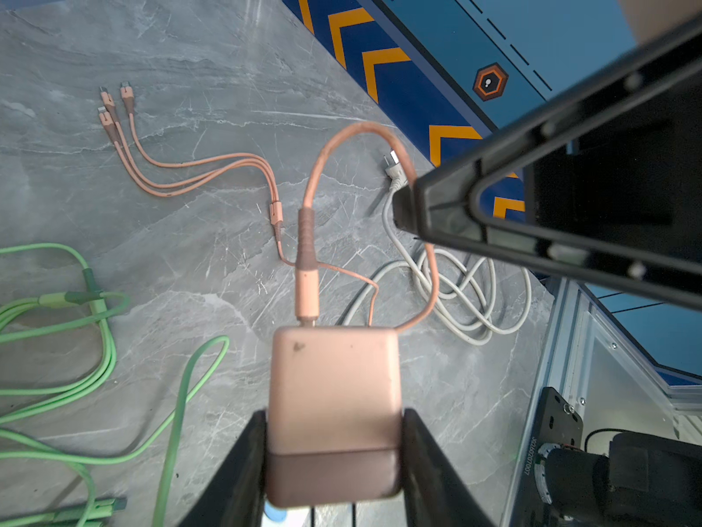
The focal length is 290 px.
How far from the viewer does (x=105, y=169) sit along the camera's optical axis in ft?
0.860

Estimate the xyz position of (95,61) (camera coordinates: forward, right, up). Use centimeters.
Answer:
(29.0, -26.8, 19.8)

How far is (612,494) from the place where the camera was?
283 mm

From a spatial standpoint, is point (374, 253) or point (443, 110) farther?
point (443, 110)

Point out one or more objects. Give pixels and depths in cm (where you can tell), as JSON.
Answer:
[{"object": "pink cable", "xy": [323, 156]}, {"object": "pink charger", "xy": [335, 379], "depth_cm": 8.8}]

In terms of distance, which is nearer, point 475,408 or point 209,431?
point 209,431

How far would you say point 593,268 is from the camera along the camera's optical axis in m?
0.075

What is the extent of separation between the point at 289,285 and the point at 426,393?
192 mm

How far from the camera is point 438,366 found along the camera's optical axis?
14.13 inches

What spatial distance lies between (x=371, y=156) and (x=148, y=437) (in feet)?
1.270

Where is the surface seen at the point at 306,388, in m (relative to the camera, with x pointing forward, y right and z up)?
(0.086, -0.013, -0.034)

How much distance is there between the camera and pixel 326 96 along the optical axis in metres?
0.427

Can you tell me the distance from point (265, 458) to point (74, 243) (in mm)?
263

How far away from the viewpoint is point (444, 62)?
0.453 meters

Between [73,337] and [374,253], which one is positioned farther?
[374,253]

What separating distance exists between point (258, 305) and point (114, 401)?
0.127m

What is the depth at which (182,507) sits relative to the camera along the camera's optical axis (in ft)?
0.702

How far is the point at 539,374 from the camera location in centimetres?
43.5
